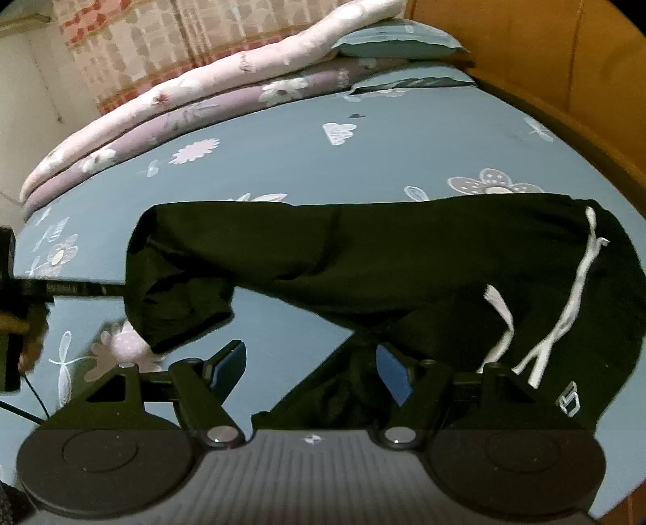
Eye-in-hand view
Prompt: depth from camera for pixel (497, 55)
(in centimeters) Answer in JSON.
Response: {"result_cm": 59.2}

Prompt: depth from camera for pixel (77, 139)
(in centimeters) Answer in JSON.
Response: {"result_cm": 89.9}

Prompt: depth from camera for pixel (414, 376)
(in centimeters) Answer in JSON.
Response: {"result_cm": 9.6}

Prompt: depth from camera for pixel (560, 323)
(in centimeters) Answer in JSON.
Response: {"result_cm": 22.2}

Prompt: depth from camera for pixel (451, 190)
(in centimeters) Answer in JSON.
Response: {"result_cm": 41.3}

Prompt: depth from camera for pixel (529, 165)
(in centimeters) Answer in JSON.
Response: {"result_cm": 42.7}

